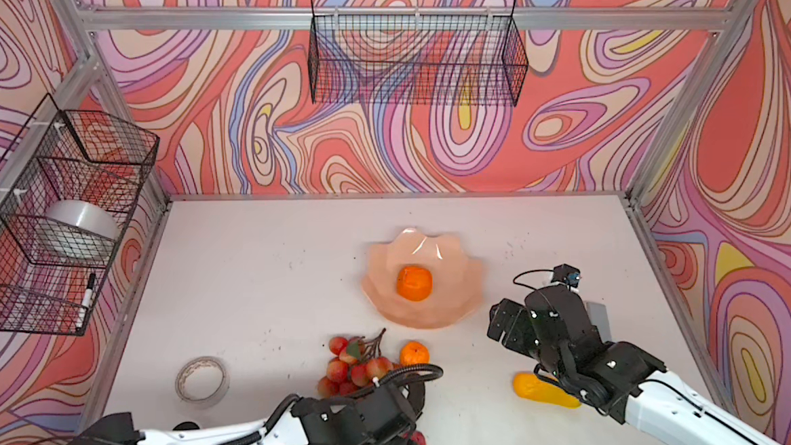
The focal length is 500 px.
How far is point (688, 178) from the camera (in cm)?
107.5
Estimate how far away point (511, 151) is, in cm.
118.3
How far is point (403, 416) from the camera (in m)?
0.626
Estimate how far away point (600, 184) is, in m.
1.279
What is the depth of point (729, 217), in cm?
94.6
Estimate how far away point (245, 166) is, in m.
1.214
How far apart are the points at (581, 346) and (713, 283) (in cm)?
57.9
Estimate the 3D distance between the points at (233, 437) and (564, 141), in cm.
99.7
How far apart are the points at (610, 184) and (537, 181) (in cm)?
19.4
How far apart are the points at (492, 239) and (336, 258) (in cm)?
35.9
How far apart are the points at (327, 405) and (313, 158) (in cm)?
72.6
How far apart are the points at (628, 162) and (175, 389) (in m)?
1.137
